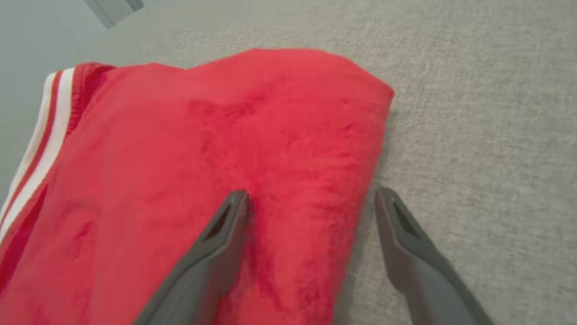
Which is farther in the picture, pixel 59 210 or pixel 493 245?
pixel 59 210

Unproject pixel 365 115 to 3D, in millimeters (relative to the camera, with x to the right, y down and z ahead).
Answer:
(28, -17, 113)

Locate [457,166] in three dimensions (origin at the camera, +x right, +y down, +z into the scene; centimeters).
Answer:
(6.0, 0.2, 10.8)

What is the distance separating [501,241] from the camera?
0.088m

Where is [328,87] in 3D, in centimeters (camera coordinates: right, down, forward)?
(1.6, -2.8, 11.9)

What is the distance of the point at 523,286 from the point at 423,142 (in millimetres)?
58

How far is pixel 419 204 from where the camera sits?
10.5cm

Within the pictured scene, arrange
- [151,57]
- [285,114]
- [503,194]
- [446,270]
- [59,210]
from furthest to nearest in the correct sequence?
1. [151,57]
2. [59,210]
3. [285,114]
4. [503,194]
5. [446,270]

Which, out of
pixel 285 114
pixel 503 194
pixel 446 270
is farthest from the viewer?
pixel 285 114

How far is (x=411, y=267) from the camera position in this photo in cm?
7.5

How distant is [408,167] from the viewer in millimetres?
115

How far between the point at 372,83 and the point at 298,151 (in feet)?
0.132

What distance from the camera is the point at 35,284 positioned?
12.9cm

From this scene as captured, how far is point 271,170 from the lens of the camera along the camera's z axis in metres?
0.112

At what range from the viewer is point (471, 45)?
0.465 ft

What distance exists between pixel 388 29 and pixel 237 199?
0.135 m

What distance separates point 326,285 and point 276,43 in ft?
0.573

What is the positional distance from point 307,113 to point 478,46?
0.089 metres

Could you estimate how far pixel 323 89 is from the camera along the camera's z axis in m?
0.119

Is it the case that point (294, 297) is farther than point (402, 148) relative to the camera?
No

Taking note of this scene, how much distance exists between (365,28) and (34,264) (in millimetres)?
205

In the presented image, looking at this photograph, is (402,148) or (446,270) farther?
(402,148)

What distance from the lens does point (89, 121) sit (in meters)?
0.169
